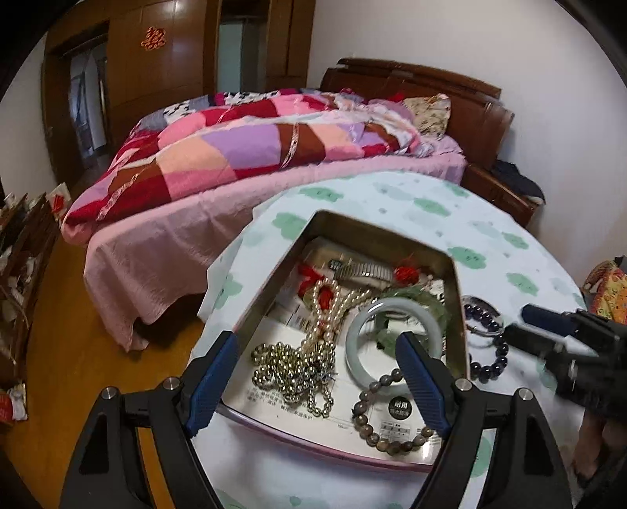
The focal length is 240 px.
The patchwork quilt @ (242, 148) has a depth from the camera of 25.1 inches.
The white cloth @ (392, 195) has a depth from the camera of 14.3 inches.
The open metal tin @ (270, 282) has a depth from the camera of 6.3 inches.
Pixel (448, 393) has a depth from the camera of 2.6 inches.
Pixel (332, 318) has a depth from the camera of 7.0 inches.
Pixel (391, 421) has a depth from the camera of 5.3 inches.
